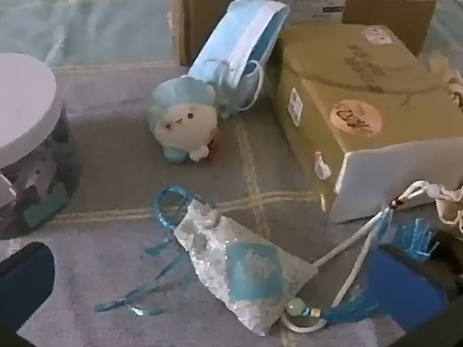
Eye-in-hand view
If this image were projected onto a see-through screen, is the cardboard box at pixel (368, 123) on the left or right for viewers on the projector's side?
Right
Which would use up less space in a suitcase: the small plush toy at pixel (180, 114) or the cardboard box at pixel (368, 123)?
The small plush toy
Should the robot plan a wider path for the cardboard box at pixel (368, 123) than for the small plush toy at pixel (180, 114)?
Yes
